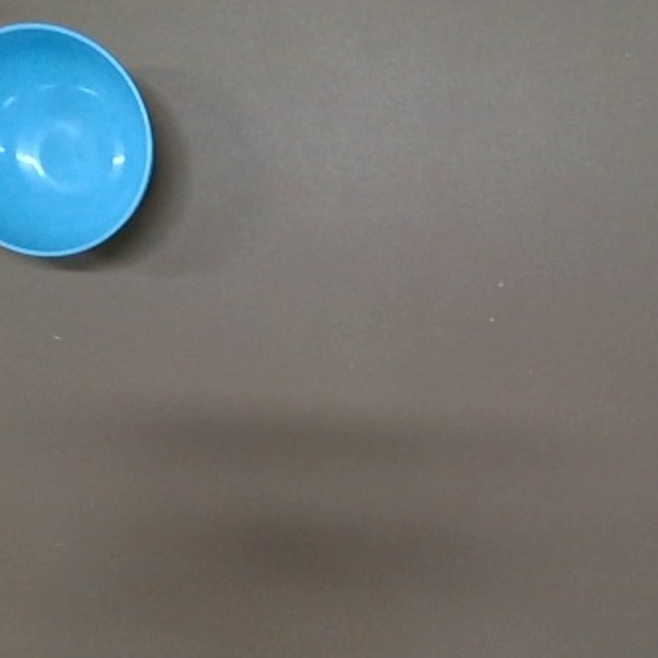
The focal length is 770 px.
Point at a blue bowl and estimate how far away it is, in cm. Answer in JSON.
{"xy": [40, 131], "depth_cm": 49.2}
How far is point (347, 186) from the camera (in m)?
0.51
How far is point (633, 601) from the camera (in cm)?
56.6
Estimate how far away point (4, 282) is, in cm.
52.3
